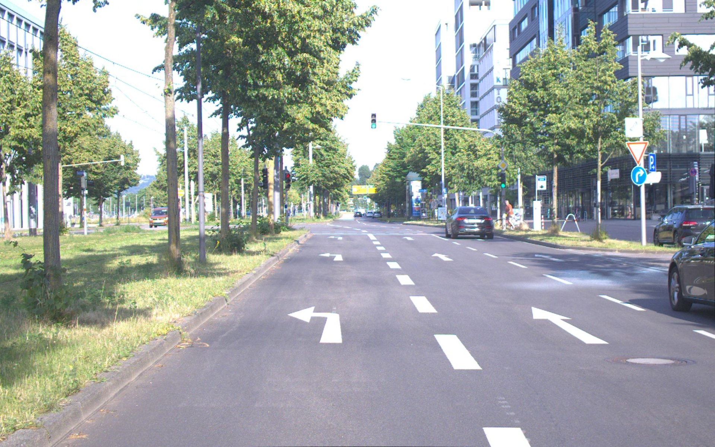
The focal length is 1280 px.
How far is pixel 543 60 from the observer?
52964 millimetres

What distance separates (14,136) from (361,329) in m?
40.5

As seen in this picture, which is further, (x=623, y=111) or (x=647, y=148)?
(x=623, y=111)

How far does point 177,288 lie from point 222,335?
17.1 ft

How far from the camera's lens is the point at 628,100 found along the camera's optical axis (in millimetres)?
43812

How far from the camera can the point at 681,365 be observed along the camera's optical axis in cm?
1202

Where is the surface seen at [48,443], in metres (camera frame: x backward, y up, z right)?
(-7.55, -1.32, -1.81)

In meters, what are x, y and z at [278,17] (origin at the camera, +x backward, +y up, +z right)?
(-22.92, 3.59, -1.37)

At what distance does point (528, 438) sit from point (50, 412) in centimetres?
312

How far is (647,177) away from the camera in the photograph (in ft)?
132

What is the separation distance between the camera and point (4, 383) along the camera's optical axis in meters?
9.42

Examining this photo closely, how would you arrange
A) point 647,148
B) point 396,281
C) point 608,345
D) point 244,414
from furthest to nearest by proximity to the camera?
point 647,148 > point 396,281 > point 608,345 > point 244,414

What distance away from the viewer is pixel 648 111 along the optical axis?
145ft

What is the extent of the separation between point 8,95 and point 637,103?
83.2 feet

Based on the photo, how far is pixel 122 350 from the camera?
1154 centimetres

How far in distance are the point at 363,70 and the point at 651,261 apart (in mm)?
23413

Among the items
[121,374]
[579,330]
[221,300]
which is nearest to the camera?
[121,374]

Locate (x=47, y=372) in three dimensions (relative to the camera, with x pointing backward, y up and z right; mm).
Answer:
(-10122, -1207, -2440)

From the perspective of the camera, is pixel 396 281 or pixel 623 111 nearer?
pixel 396 281

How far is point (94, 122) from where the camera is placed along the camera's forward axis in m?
61.8

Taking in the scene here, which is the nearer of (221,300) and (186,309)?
(186,309)

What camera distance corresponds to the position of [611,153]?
44442 millimetres

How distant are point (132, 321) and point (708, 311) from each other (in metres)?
7.89
